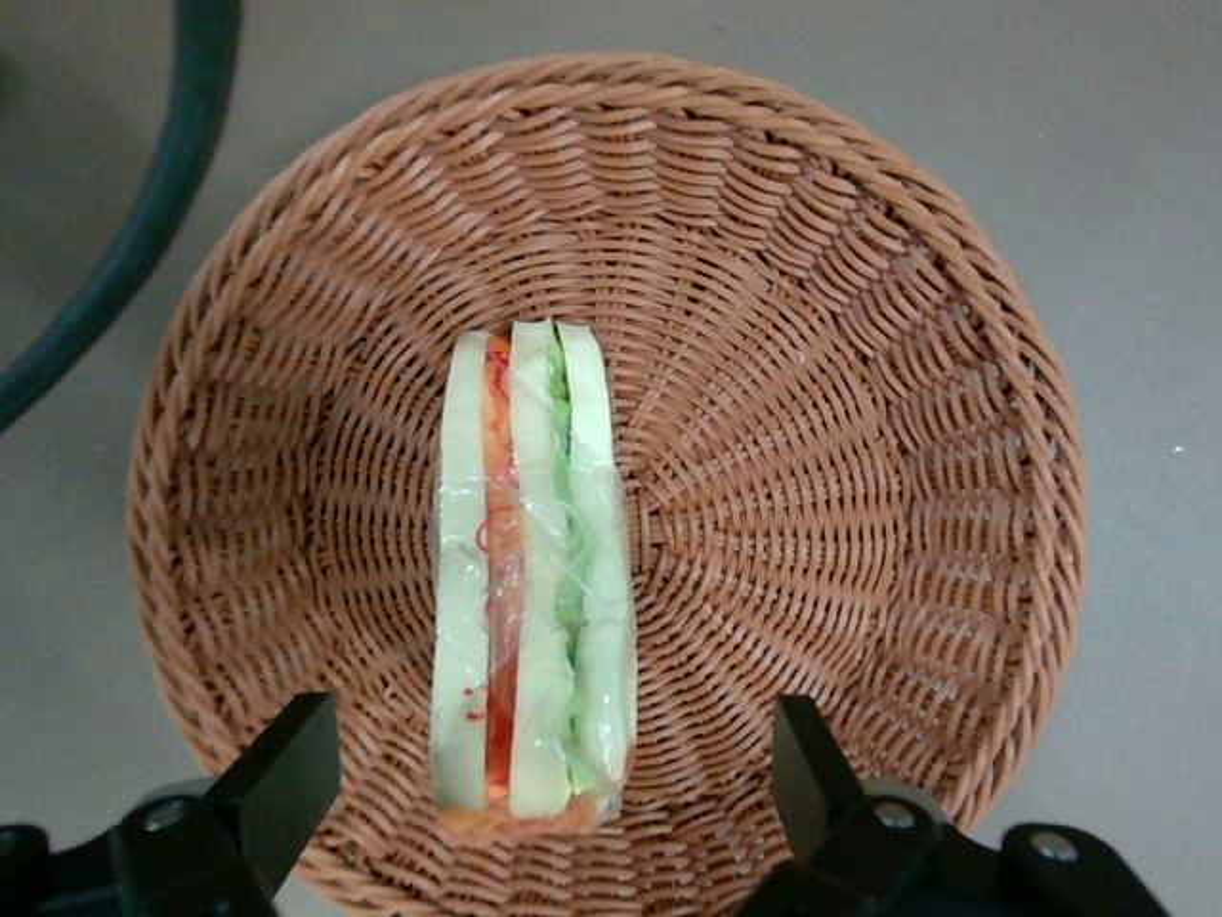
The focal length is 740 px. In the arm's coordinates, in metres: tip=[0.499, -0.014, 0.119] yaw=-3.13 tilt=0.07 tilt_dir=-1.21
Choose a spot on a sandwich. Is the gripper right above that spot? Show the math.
Sandwich: pixel (531, 595)
Spot straight below the gripper: (562, 698)
Offset right in the image ~ -0.009 m
Offset up in the image ~ 0.019 m
Image right, in the arm's axes = (cos(yaw), sin(yaw)) = (cos(-3.13), sin(-3.13)) = (-1.000, -0.012)
Image up, in the arm's axes = (-sin(yaw), cos(yaw)) = (0.012, -1.000)
Move = offset right * image right + offset up * image up = -0.009 * (-1.000, -0.012) + 0.019 * (0.012, -1.000) = (0.009, -0.019) m
Goal = tip + move = (0.499, -0.014) + (0.009, -0.019) = (0.508, -0.033) m
Length of the move = sqrt(0.009**2 + (-0.019)**2) = 0.021 m
Lined up (within 0.02 m)? 0.021 >= 0.02, so no
